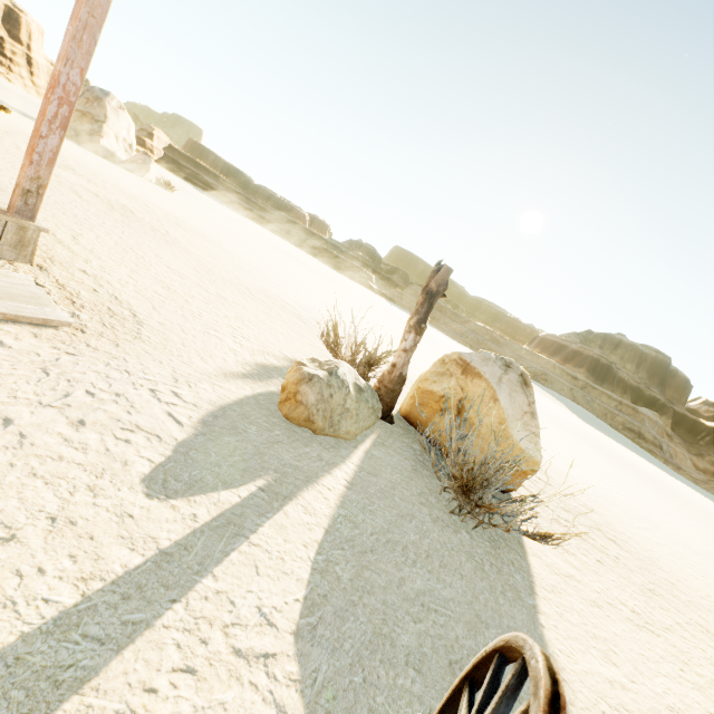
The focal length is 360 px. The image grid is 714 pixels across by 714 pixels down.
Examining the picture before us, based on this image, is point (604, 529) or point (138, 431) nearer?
point (138, 431)

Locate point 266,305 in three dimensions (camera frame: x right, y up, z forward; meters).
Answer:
(-2.11, 1.20, 8.27)

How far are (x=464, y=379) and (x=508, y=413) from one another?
0.74m

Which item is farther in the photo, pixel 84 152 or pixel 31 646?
pixel 84 152

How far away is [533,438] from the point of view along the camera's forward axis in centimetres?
461

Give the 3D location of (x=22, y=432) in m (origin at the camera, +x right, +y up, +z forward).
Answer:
(-1.77, -0.40, 1.89)

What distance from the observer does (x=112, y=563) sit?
1.54m

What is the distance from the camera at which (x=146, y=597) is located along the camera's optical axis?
59.0 inches

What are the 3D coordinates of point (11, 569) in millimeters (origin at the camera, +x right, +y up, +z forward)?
(-1299, -799, 1343)

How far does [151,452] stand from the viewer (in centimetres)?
225

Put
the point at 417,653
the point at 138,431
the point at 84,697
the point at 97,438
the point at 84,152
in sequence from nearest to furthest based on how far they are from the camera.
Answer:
the point at 84,697
the point at 417,653
the point at 97,438
the point at 138,431
the point at 84,152

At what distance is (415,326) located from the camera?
15.7ft

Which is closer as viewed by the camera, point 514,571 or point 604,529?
point 514,571

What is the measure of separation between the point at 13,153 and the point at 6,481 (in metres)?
11.2

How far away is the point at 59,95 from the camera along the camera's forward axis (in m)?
3.25

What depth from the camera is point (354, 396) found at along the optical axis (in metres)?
3.95

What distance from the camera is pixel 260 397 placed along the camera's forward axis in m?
3.77

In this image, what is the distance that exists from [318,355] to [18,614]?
217 inches

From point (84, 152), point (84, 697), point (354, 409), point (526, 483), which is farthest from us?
point (84, 152)

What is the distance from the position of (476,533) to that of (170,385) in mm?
3239

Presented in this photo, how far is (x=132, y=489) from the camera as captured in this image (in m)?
1.93

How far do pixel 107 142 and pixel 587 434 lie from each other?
43.2 metres

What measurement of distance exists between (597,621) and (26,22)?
4614 inches
